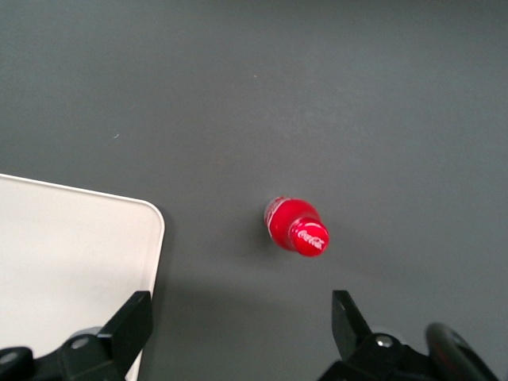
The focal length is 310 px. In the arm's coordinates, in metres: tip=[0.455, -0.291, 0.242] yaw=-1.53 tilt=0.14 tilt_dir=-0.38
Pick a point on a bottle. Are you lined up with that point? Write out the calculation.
Bottle: pixel (297, 229)
Going straight down, the gripper lands at: (240, 232)
Gap right in the image ≈ 0.042 m
Gap up in the image ≈ 0.025 m
Image right, in the arm's axes = (cos(yaw), sin(yaw)) = (cos(-1.53), sin(-1.53)) = (0.041, -0.999)
Image up, in the arm's axes = (-sin(yaw), cos(yaw)) = (0.999, 0.041)
Move = gap right · image right + gap up · image up = 0.042 · (0.041, -0.999) + 0.025 · (0.999, 0.041) = (0.027, -0.041) m
Target = tip + move = (0.455, -0.291) + (0.027, -0.041) = (0.482, -0.332) m
Length of the move = √(0.027² + (-0.041)²) = 0.049 m
Lined up (within 0.02 m)? 0.049 ≥ 0.02, so no
